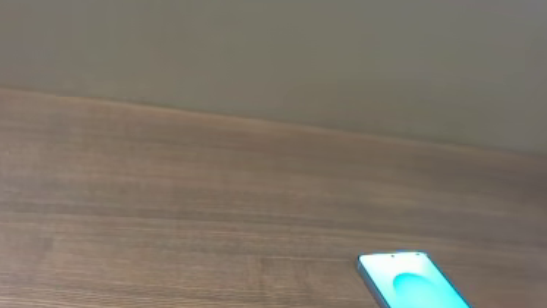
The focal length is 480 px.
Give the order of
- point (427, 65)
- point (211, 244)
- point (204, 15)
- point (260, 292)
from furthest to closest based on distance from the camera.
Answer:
point (427, 65) → point (204, 15) → point (211, 244) → point (260, 292)

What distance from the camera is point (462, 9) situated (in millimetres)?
610

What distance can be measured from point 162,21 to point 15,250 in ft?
1.08

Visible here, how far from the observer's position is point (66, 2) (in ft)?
1.78

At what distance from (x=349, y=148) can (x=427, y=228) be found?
16.6cm

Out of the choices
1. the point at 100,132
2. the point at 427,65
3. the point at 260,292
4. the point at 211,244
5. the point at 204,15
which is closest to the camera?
the point at 260,292

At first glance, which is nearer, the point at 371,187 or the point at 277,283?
the point at 277,283

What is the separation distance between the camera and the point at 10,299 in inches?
11.70

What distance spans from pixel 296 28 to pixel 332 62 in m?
0.07

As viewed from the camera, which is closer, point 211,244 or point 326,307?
point 326,307

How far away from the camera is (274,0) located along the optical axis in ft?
1.88

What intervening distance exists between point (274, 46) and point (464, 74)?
25.8 cm

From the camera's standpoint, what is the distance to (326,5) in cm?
58.4

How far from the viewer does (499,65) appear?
0.65m

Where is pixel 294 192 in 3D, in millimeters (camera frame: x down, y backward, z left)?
(40, -489, -20)

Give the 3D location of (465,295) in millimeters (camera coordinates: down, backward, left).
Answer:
(117, -396, -157)

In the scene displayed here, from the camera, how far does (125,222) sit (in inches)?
15.50

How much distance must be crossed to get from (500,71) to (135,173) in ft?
1.63

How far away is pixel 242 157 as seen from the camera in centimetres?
53.7

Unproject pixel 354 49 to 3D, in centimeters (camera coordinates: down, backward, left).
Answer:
(-13.2, -61.5, -10.0)

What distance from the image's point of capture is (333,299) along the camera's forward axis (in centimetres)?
36.0

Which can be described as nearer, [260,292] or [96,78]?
[260,292]

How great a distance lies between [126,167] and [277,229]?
0.546ft
